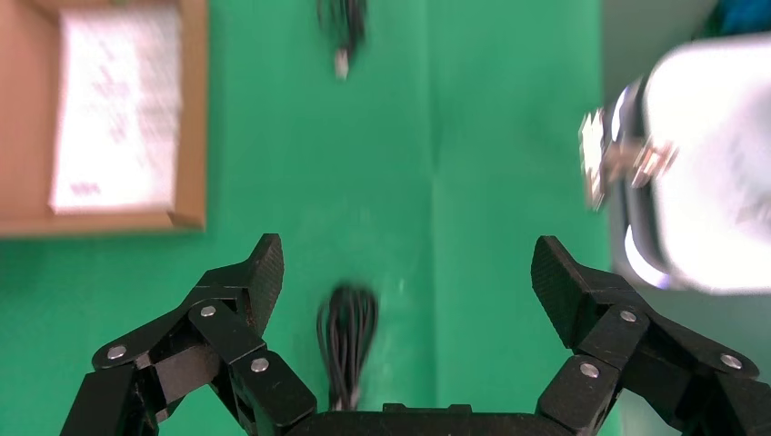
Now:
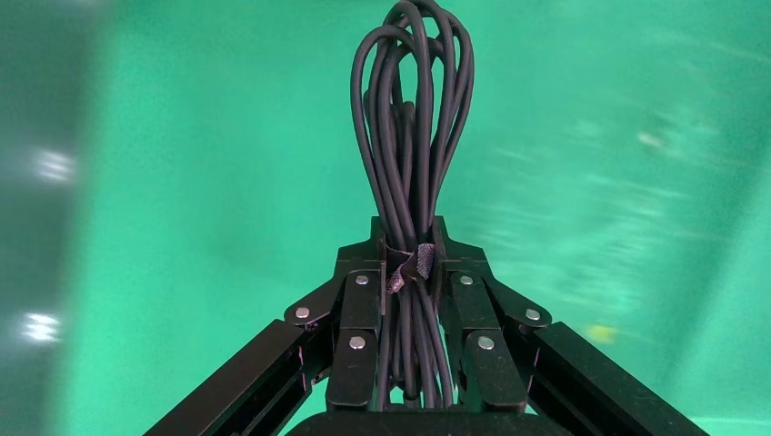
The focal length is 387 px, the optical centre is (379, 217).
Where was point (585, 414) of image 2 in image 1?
on the gripper
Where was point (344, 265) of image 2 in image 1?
on the gripper
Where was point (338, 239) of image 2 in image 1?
hidden
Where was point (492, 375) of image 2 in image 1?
on the gripper
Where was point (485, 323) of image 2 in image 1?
on the gripper
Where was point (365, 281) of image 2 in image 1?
on the gripper
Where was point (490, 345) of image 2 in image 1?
on the gripper
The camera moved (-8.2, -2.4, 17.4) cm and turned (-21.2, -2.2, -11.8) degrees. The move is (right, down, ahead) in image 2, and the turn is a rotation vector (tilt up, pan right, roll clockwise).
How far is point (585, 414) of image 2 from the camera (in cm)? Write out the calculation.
In image 1: it moves with the camera, so can't triangulate
Depth ≈ 8.8 cm
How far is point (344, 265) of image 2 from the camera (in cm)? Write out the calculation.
In image 1: it moves with the camera, so can't triangulate
Depth ≈ 13.1 cm
